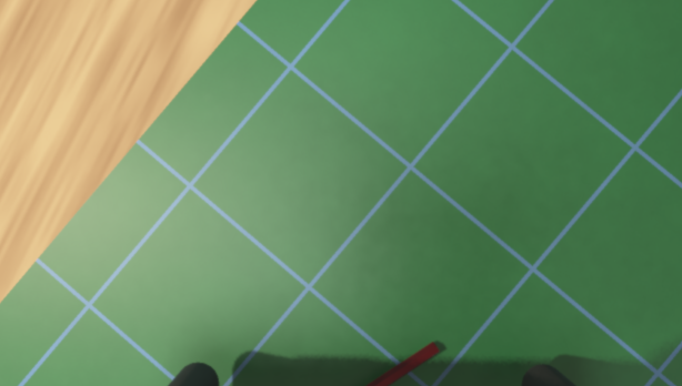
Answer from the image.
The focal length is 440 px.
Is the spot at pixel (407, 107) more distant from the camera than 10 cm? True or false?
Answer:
true
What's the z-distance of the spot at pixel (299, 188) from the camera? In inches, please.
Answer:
Around 6.2 in.
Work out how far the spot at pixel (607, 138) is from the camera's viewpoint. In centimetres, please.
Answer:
The camera is 15.6 cm from the spot at pixel (607, 138).
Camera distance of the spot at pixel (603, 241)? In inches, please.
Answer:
Looks like 6.1 in.
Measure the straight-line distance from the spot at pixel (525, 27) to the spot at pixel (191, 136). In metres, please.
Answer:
Best guess: 0.127 m.
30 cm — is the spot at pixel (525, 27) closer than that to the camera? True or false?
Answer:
true
